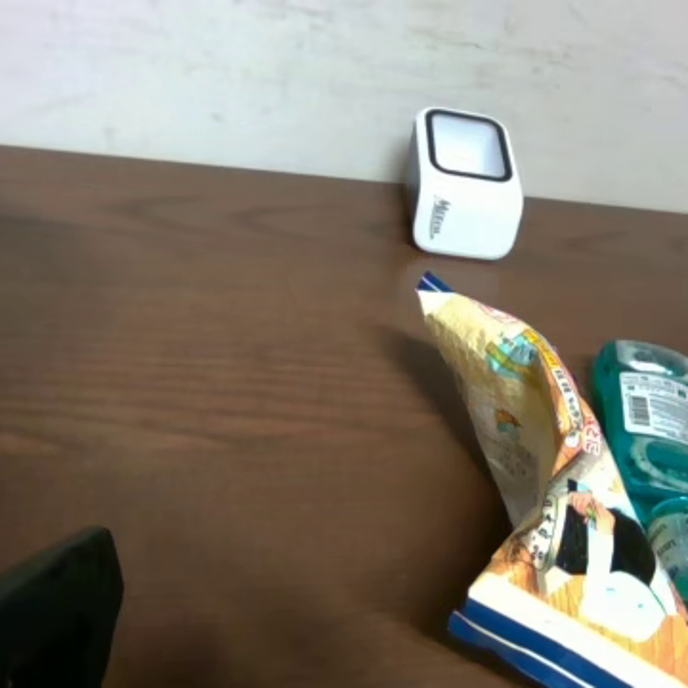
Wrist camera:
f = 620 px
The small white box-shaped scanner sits 0.434 metres from the gripper's fingertips.
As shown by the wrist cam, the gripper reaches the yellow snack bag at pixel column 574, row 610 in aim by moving down.
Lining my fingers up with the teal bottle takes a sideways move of 0.144 metres right.
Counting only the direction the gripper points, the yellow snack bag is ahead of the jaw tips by 0.070 metres.
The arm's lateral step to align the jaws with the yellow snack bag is 0.053 metres right.
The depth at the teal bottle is 0.364 metres.
